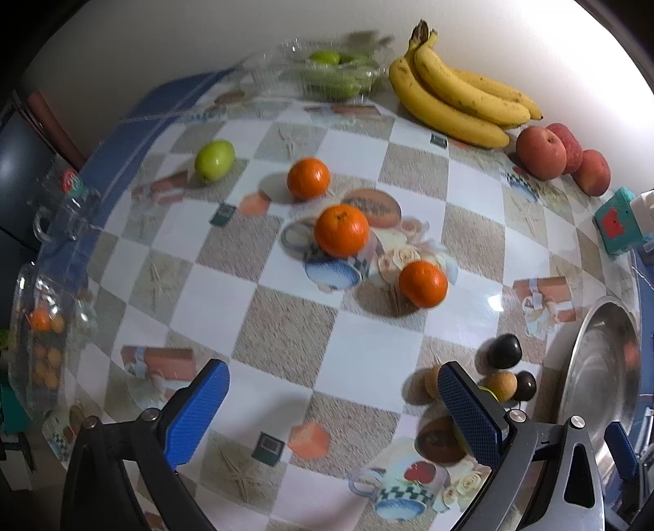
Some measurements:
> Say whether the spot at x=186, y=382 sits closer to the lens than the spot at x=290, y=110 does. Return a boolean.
True
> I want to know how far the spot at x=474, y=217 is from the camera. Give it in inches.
About 7.9in.
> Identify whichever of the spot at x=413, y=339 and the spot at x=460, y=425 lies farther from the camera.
The spot at x=413, y=339.
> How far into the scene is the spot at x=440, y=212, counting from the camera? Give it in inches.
About 8.0in.
